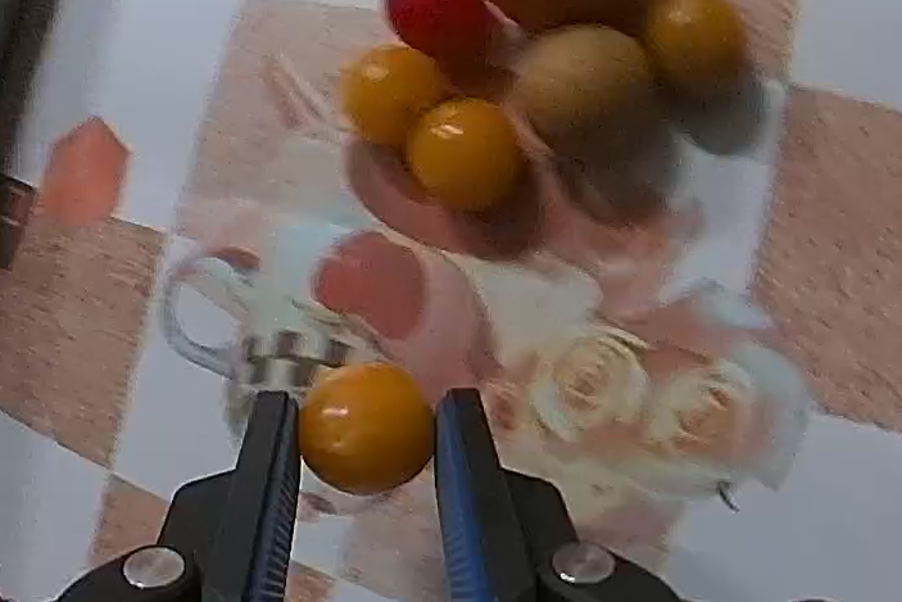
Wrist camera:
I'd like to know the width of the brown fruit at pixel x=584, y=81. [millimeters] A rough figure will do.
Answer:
~26 millimeters
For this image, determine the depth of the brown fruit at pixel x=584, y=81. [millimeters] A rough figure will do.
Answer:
~139 millimeters
